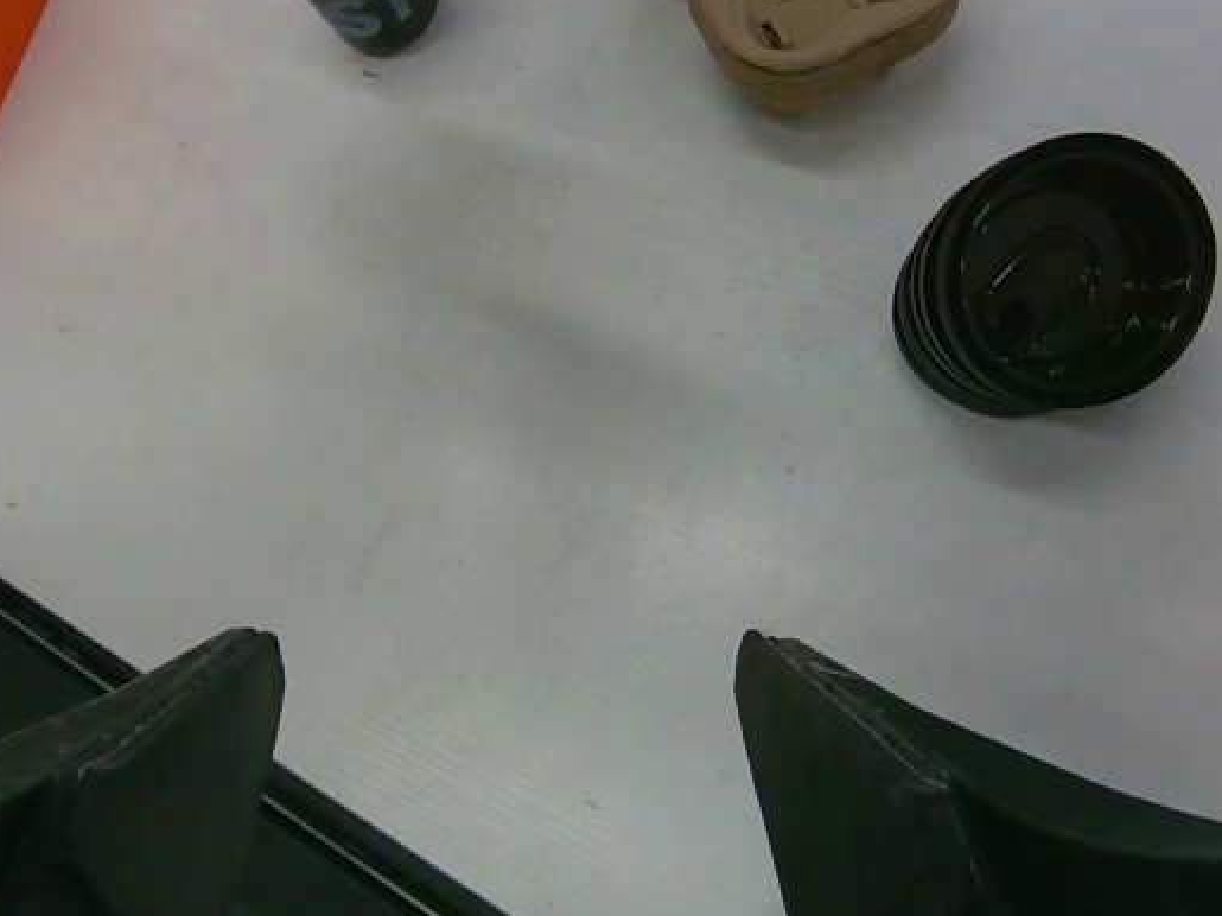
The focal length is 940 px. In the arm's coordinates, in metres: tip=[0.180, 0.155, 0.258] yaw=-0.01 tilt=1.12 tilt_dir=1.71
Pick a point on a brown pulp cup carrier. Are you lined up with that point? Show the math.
Brown pulp cup carrier: at (812, 3)
Going straight down, the gripper lands at: (676, 661)
Offset right in the image ≈ 0.076 m
Offset up in the image ≈ 0.300 m
Image right, in the arm's axes = (cos(yaw), sin(yaw)) = (cos(-0.01), sin(-0.01)) = (1.000, -0.010)
Image up, in the arm's axes = (-sin(yaw), cos(yaw)) = (0.010, 1.000)
Move = offset right × image right + offset up × image up = 0.076 × (1.000, -0.010) + 0.300 × (0.010, 1.000) = (0.079, 0.299) m
Target = tip + move = (0.180, 0.155) + (0.079, 0.299) = (0.259, 0.454) m
Distance to move = √(0.079² + 0.299²) = 0.309 m
Lined up (within 0.02 m)? 0.309 ≥ 0.02, so no
